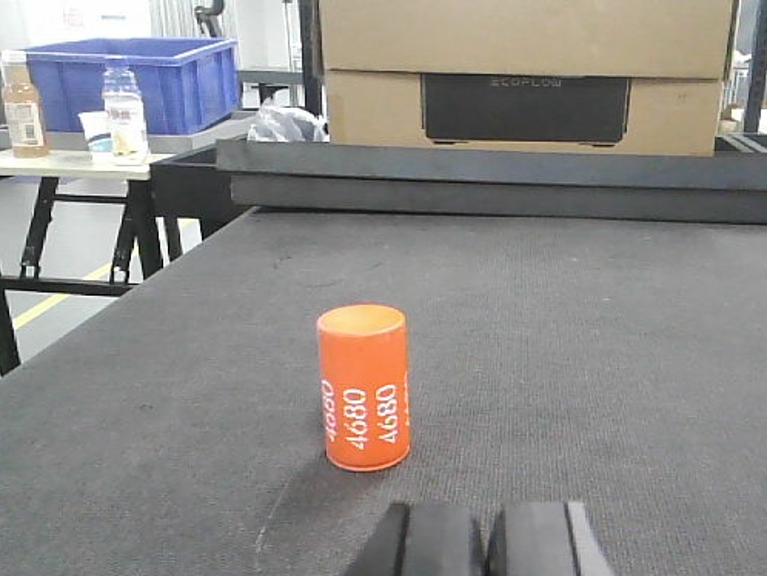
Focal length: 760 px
### Give me the width of the orange cylinder, please.
Somewhere near 0.045 m.

### Okay, and how long is the orange cylinder?
Maybe 0.089 m.

